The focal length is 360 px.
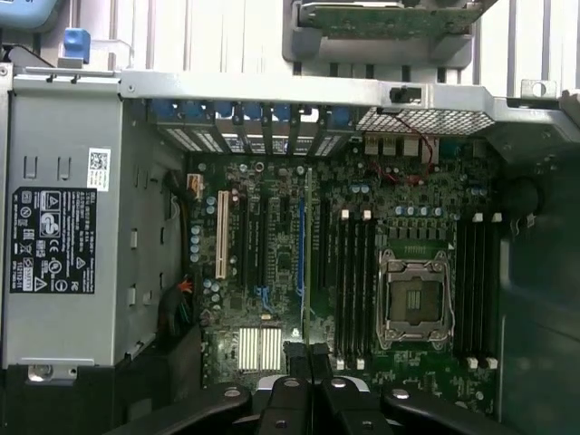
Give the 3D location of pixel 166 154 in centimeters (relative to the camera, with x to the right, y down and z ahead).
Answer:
(-10.4, -5.7, 30.2)

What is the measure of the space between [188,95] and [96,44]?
94 mm

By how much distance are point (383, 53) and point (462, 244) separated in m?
0.220

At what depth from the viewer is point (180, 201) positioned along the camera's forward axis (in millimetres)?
342

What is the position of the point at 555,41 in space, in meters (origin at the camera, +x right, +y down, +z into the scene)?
(0.301, -0.204, 0.399)

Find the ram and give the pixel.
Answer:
(308, 254)

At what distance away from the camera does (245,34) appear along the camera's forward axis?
38.4cm

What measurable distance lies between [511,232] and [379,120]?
0.189 meters

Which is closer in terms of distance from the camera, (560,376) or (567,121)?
(567,121)

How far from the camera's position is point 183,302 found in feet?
1.060

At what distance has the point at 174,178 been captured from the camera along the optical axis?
30.1 centimetres

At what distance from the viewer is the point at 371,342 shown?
366 mm

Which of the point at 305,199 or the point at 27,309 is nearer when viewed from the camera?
the point at 27,309

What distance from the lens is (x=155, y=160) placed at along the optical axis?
0.279 m

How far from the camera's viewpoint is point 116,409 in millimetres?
217

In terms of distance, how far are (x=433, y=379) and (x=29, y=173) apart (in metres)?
0.396

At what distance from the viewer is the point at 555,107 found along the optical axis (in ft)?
0.785

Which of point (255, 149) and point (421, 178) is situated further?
point (421, 178)
